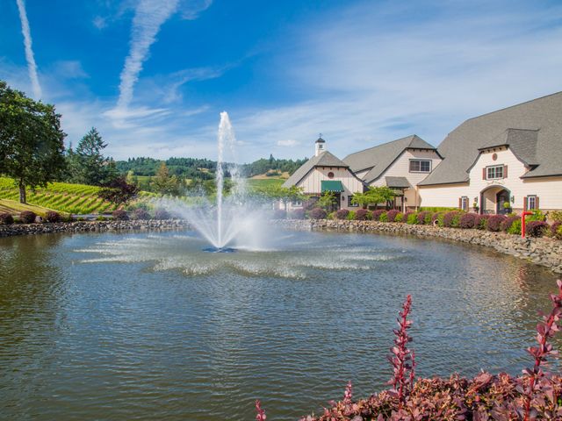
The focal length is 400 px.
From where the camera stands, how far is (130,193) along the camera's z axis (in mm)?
52969

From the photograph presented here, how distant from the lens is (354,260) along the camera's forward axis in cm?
2012

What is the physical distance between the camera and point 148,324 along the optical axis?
401 inches

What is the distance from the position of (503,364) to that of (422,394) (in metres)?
4.39

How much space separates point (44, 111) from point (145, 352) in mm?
43882

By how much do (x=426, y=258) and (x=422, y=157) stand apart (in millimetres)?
35669

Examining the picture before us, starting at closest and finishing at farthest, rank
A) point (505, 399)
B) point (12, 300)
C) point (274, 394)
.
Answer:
point (505, 399) < point (274, 394) < point (12, 300)

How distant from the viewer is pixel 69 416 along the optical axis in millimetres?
6238

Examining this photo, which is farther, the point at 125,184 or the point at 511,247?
the point at 125,184

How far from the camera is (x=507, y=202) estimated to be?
36.9 metres

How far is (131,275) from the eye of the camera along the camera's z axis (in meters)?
16.1

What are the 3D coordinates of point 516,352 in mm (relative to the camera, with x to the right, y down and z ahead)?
(5151, 3098, 8641)

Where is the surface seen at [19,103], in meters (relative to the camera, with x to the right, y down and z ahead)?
(-26.61, -10.87, 40.28)

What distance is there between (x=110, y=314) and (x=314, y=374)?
6.42 m

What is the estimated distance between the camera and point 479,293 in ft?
45.0

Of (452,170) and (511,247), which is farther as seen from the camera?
(452,170)

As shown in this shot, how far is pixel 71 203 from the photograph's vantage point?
63875 millimetres

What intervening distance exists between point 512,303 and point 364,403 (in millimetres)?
10126

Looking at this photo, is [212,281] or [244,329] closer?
[244,329]

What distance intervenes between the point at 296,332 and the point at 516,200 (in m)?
32.7

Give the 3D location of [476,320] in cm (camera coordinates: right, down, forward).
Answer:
(528, 298, 1069)

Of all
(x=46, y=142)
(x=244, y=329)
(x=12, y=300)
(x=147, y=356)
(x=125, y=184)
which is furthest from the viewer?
(x=125, y=184)

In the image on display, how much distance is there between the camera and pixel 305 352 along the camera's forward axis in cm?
850
